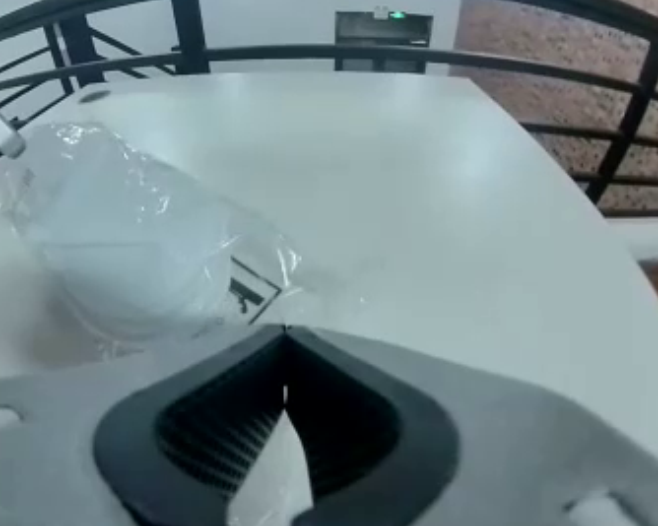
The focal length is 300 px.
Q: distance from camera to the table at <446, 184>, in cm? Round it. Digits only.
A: 27
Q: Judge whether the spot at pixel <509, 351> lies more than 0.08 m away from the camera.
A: yes
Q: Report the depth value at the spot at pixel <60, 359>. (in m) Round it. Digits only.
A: 0.15
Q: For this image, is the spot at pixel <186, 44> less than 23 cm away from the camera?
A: no
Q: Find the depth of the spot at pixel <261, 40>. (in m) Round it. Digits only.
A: 4.48
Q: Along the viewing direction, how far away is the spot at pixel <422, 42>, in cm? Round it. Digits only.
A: 487
